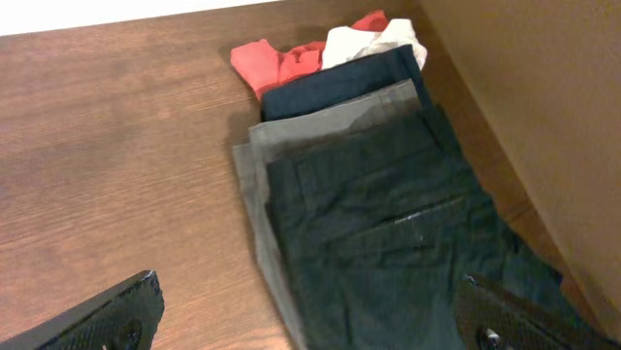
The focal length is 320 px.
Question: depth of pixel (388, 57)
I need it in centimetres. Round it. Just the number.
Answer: 41

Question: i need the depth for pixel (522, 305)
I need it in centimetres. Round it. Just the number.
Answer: 7

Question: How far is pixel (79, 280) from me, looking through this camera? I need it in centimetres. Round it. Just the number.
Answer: 30

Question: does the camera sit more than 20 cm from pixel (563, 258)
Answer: Yes

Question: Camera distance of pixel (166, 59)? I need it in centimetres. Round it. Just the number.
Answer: 40

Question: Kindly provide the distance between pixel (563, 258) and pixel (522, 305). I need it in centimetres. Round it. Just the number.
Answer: 49

